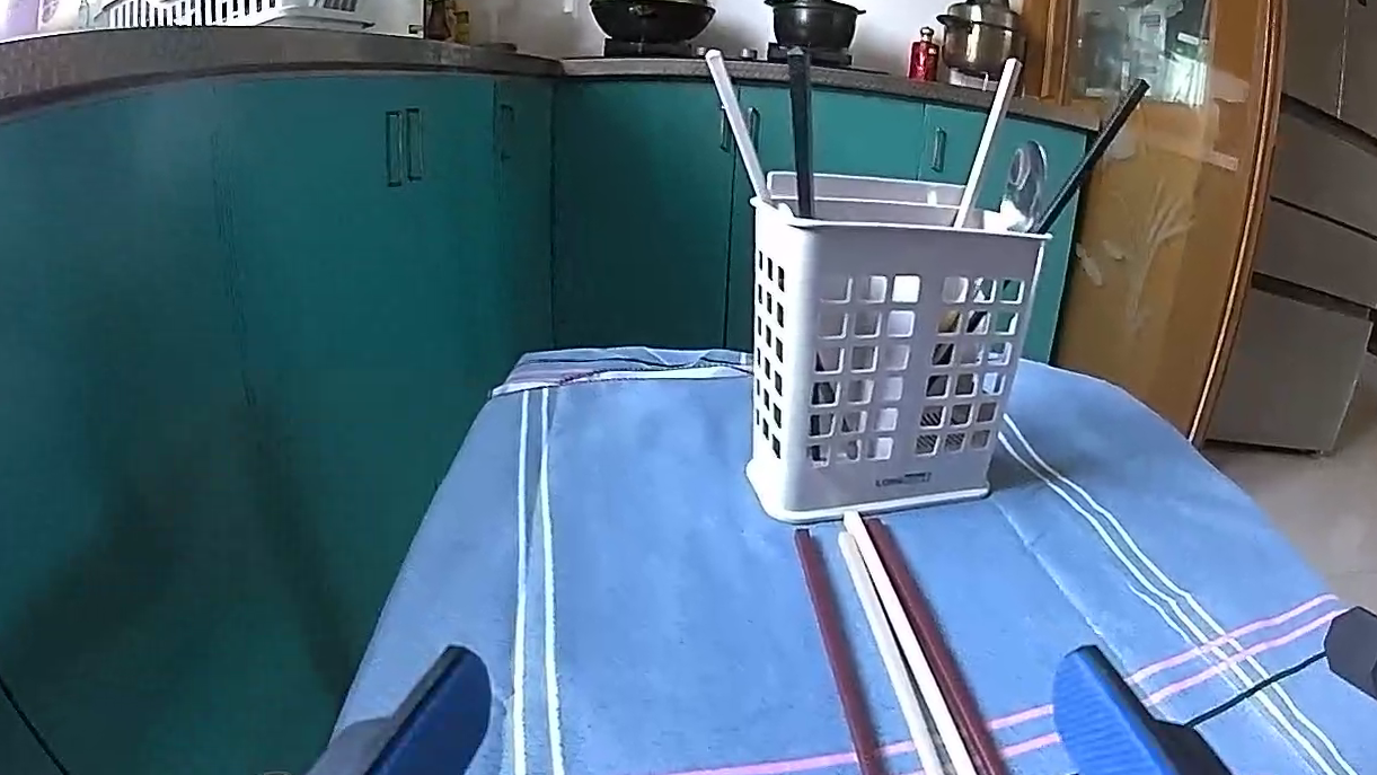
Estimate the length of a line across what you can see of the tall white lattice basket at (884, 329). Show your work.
True size: about 18.4 cm
Edge pixels: (887, 509), (903, 182)
Size in pixels = sqrt((903 - 887)^2 + (509 - 182)^2) = 327 px
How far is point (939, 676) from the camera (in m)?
0.269
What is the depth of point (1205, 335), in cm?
106.8
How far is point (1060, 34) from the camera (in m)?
1.595
